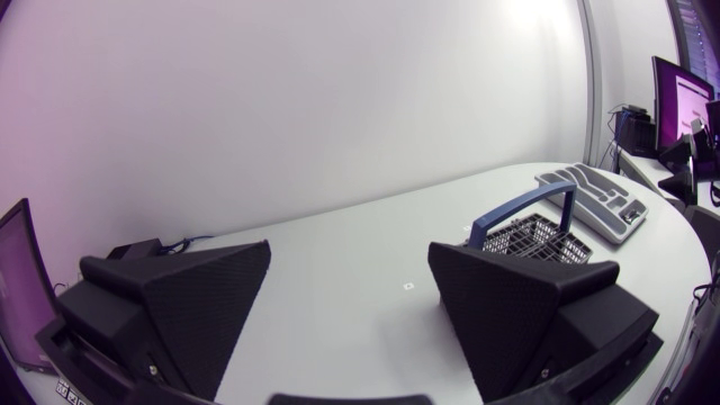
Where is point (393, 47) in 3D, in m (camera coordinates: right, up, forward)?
(0.126, 0.391, 0.653)

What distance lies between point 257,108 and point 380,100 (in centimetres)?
34.7

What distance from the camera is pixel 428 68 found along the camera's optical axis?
697 millimetres

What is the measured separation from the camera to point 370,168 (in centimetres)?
76.8

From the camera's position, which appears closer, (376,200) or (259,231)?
(259,231)

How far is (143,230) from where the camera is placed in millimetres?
656

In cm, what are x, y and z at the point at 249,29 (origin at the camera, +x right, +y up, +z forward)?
(-26.5, 40.7, 54.9)

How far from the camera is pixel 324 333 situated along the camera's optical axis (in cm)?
37.1

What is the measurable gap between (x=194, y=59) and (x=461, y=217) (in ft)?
2.754

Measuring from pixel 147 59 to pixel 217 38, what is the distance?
23.0 centimetres

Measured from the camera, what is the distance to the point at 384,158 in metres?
0.767

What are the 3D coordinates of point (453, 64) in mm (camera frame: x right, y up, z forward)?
(336, 382, 708)

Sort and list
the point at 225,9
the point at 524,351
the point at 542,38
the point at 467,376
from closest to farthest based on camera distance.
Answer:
the point at 524,351
the point at 467,376
the point at 225,9
the point at 542,38

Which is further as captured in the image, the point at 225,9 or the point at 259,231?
the point at 259,231

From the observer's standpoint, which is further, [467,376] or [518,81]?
[518,81]

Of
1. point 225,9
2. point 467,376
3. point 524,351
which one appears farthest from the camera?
point 225,9

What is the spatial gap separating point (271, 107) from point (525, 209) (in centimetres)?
75.1

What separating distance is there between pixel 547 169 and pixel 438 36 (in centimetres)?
64.1

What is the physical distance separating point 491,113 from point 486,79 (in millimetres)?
125

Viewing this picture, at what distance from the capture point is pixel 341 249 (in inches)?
23.32

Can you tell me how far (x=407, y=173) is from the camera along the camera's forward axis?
803mm

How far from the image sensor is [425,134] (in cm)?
77.1

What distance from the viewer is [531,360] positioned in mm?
40
